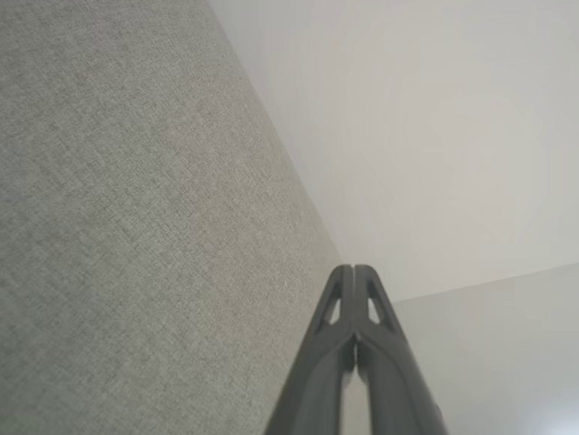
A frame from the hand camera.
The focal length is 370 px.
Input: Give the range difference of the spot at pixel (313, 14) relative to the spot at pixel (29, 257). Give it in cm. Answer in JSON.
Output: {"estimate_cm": 35.8}
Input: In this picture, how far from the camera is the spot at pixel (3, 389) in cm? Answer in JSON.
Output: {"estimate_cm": 13.7}
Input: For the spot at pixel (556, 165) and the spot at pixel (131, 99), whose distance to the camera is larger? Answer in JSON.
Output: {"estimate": "spot at pixel (556, 165)"}
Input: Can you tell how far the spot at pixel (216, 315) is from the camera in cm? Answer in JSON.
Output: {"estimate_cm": 22.8}
